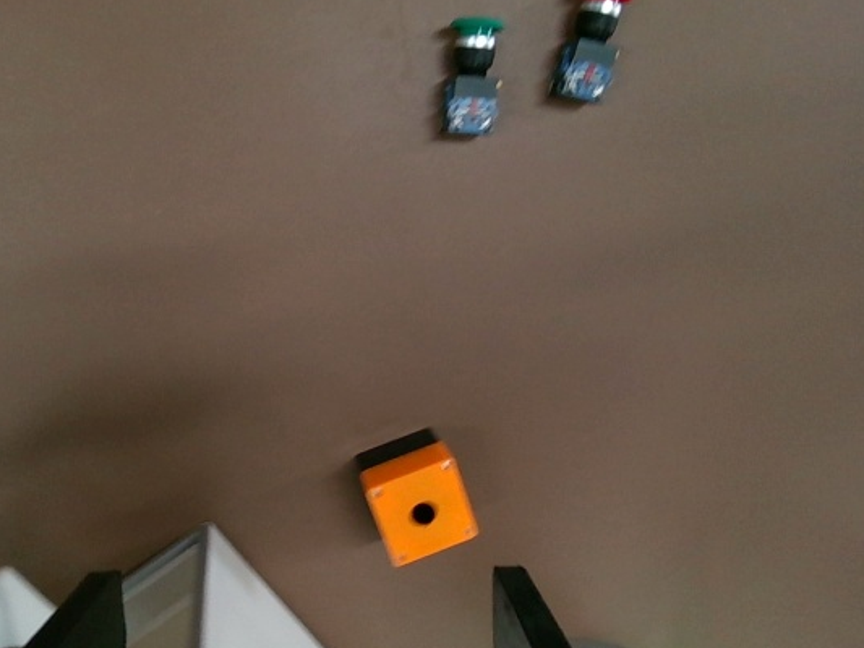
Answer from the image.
**Question:** How far is the orange box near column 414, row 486 from the end effector fingertips?
A. 18.3 cm
B. 9.8 cm
C. 34.2 cm
D. 5.3 cm
**Answer:** C. 34.2 cm

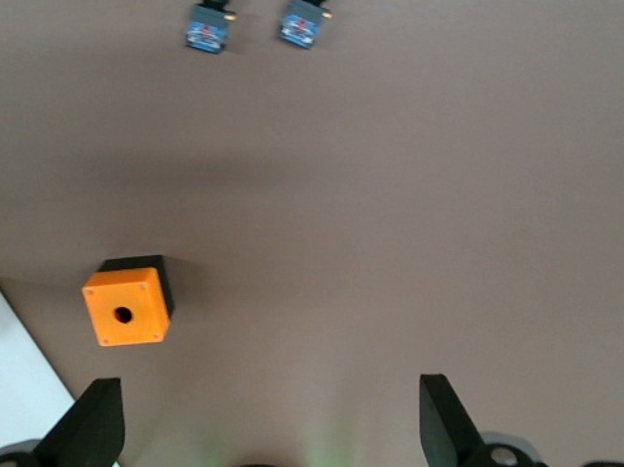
**Question:** How far is the orange box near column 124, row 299 from the end effector fingertips?
A. 42.7 cm
B. 91.5 cm
C. 196.2 cm
D. 19.9 cm
**Answer:** A. 42.7 cm

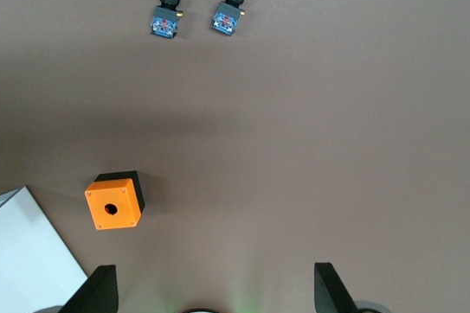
**Question:** How far is the orange box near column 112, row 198 from the end effector fingertips?
A. 20.9 cm
B. 9.8 cm
C. 4.6 cm
D. 44.2 cm
**Answer:** D. 44.2 cm

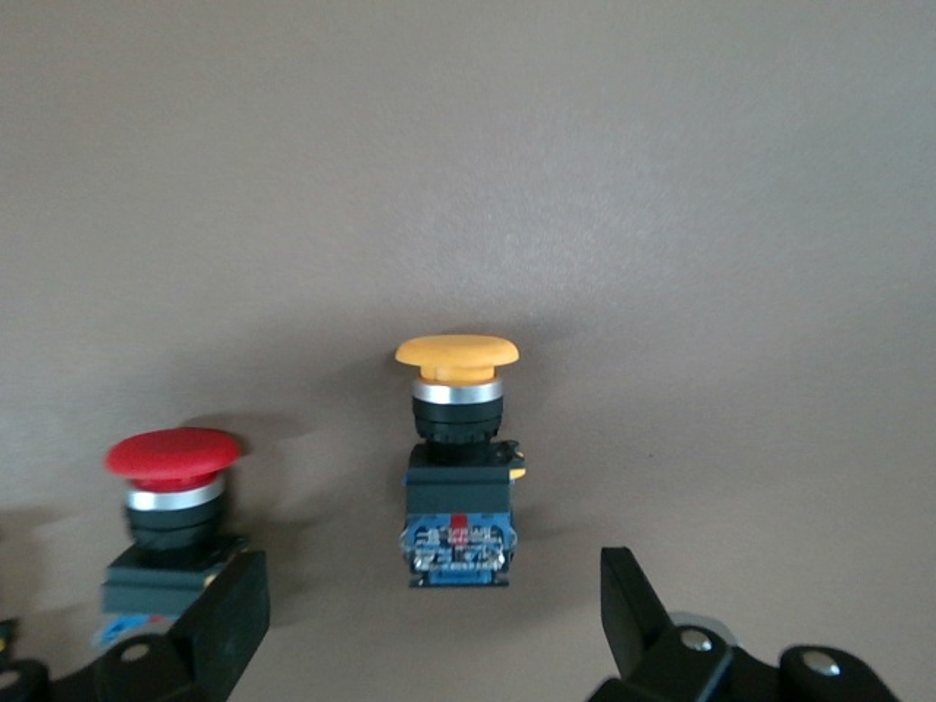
**Question:** How far is the yellow button near column 449, row 359 from the end effector fingertips?
A. 6.1 cm
B. 2.1 cm
C. 4.3 cm
D. 3.0 cm
**Answer:** A. 6.1 cm

